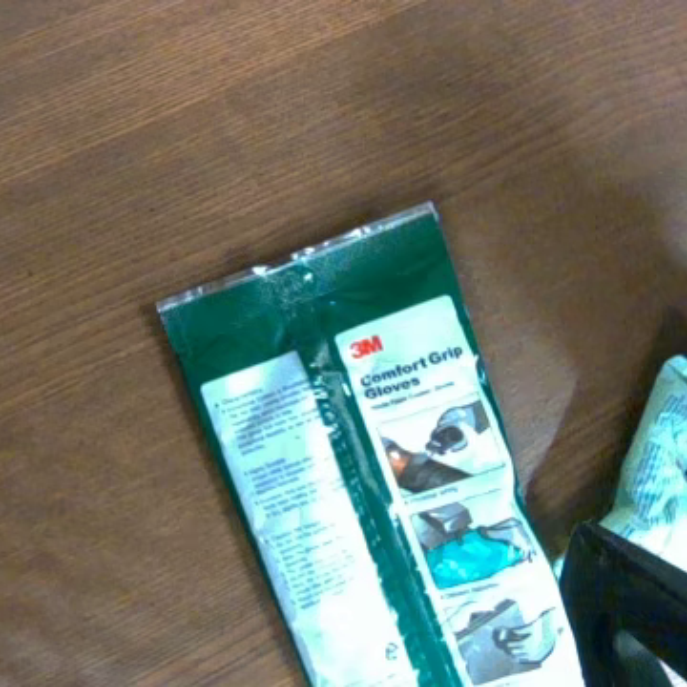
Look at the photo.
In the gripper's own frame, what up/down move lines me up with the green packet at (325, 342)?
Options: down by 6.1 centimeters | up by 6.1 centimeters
down by 6.1 centimeters
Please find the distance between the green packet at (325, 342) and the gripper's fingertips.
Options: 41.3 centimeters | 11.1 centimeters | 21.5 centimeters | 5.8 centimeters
21.5 centimeters
